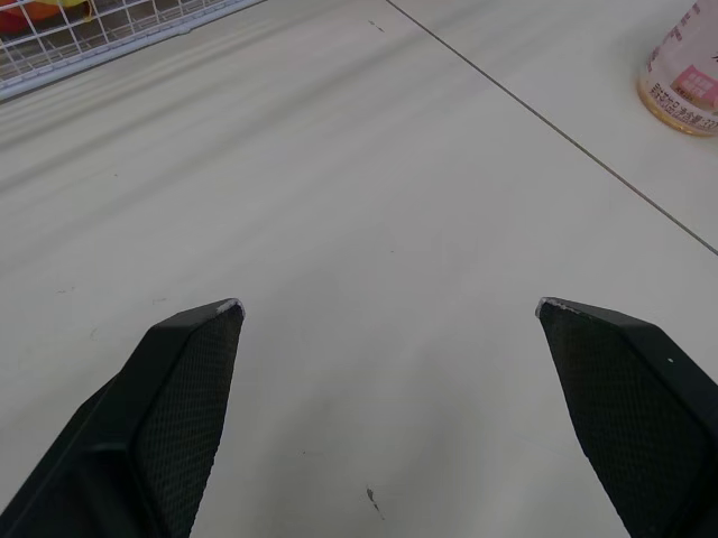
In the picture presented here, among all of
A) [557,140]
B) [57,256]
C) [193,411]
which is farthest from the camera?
[557,140]

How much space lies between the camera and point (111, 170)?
0.686 feet

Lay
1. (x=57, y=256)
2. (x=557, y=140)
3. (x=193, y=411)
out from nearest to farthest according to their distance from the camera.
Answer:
(x=193, y=411), (x=57, y=256), (x=557, y=140)

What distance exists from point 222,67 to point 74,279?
146mm

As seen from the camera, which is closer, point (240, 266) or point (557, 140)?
point (240, 266)

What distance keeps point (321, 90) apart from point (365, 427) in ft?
0.62

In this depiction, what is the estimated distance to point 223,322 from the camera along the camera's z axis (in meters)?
0.09

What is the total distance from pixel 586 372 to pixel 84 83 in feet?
0.89

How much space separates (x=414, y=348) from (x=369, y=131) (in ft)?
0.42

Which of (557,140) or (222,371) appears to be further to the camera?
(557,140)

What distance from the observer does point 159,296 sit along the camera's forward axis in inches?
7.12

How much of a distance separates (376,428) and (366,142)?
0.15 metres

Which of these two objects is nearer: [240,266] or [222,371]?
[222,371]

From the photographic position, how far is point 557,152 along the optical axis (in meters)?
0.25

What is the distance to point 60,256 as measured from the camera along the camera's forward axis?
18.5 centimetres

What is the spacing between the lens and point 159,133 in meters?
0.22

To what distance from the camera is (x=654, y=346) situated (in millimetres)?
70

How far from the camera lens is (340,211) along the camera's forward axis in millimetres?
211

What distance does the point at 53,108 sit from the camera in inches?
8.82

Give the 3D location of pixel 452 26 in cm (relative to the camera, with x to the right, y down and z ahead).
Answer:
(6.4, -17.0, 30.2)

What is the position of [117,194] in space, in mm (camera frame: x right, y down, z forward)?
(-114, -36, 203)

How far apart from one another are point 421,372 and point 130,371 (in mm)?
118

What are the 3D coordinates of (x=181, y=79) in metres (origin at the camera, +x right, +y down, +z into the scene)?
(-0.101, -0.109, 0.245)
